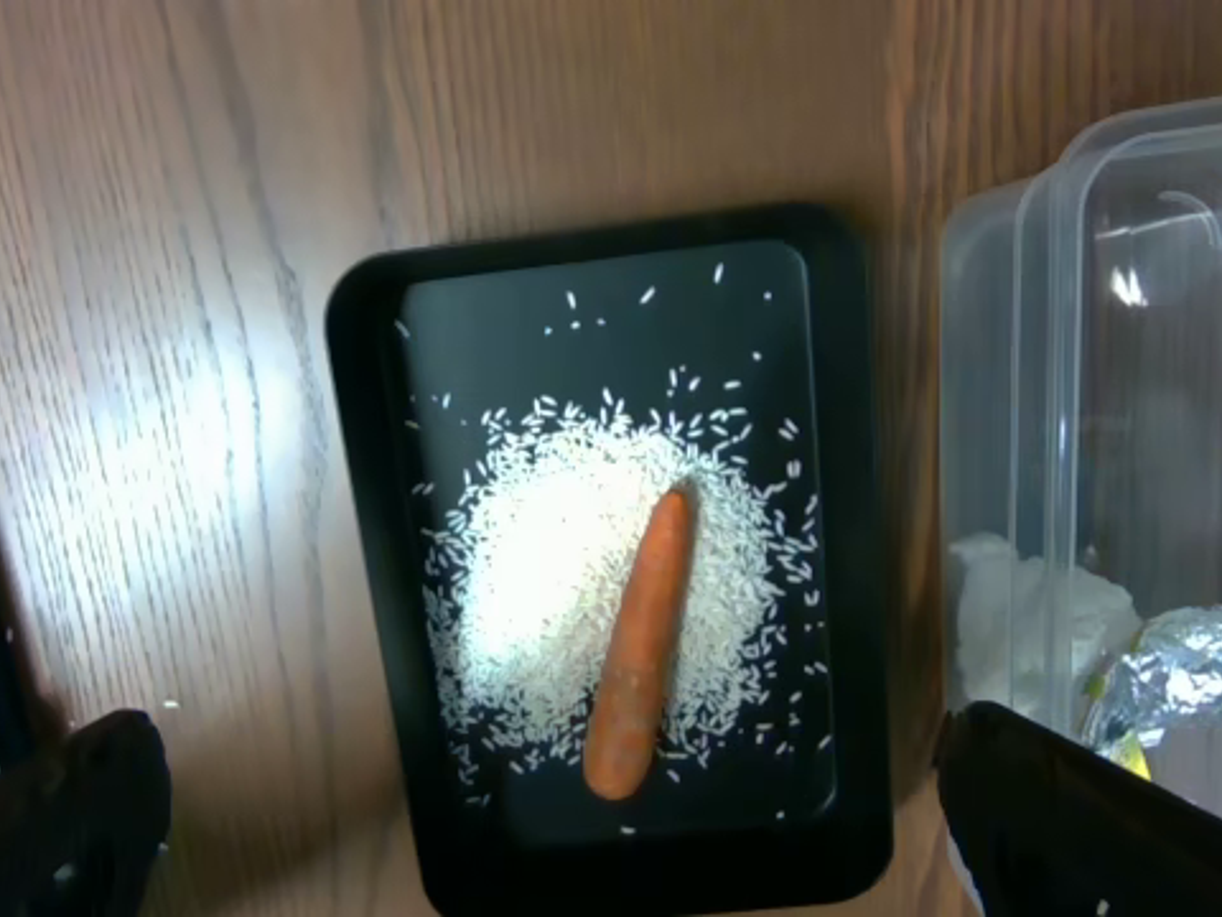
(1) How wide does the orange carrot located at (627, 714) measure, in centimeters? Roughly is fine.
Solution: Approx. 3 centimeters.
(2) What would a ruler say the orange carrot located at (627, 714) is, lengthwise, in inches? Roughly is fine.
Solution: Approx. 5 inches.
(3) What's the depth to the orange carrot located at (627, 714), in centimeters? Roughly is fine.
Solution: Approx. 33 centimeters.
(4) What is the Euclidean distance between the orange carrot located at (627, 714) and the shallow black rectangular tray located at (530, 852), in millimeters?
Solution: Approx. 92 millimeters.
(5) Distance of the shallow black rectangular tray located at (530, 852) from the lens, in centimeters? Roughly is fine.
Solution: Approx. 37 centimeters.
